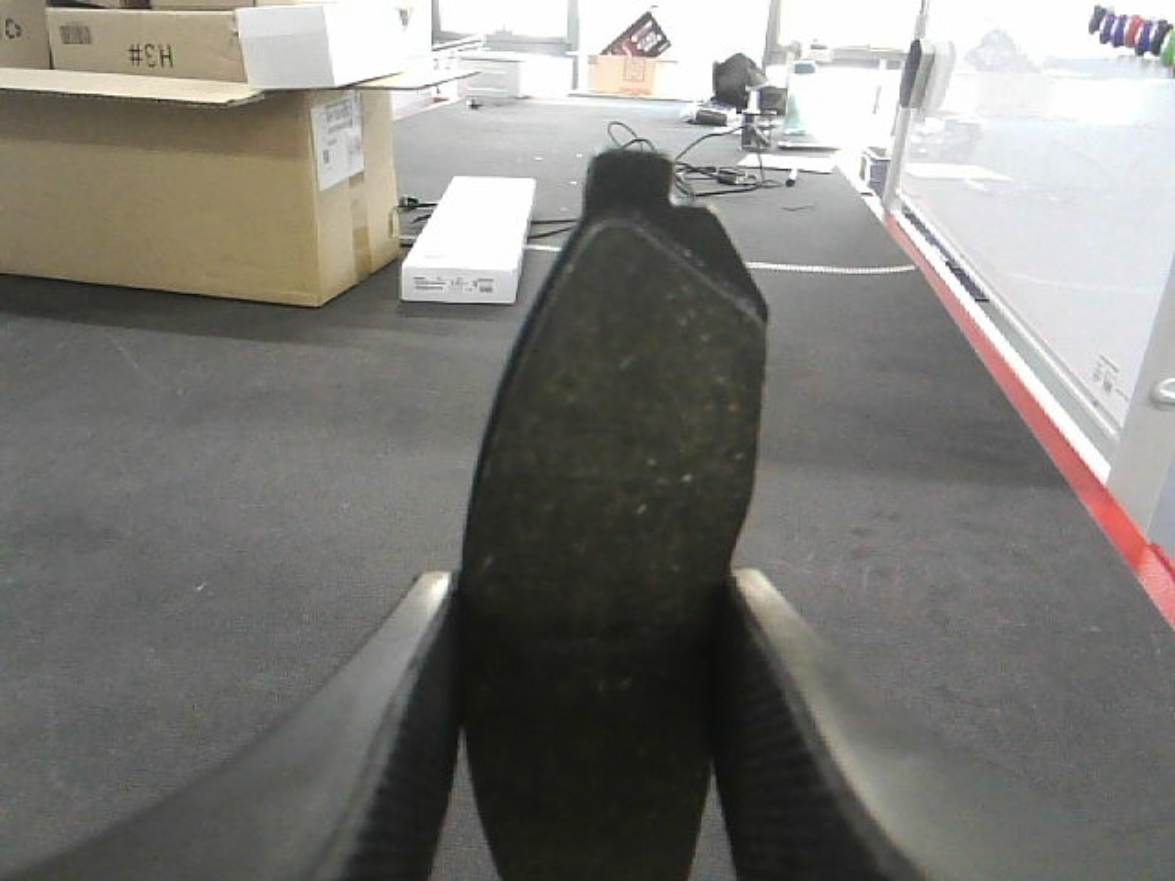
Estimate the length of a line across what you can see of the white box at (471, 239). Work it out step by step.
Real size ~ 14.0 cm
Edges: (418, 238), (523, 241)
Apparent size = sqrt((523 - 418)**2 + (241 - 238)**2) = 105 px
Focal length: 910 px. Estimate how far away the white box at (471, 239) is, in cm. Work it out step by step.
Depth = focal length * real size / apparent size = 910 * 14.0 / 105 = 121.3 cm
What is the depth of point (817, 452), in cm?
78.4
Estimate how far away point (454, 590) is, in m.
0.12
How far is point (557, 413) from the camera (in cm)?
11.1
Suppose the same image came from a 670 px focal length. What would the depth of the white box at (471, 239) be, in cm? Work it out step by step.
Depth = focal length * real size / apparent size = 670 * 14.0 / 105 = 89.3 cm
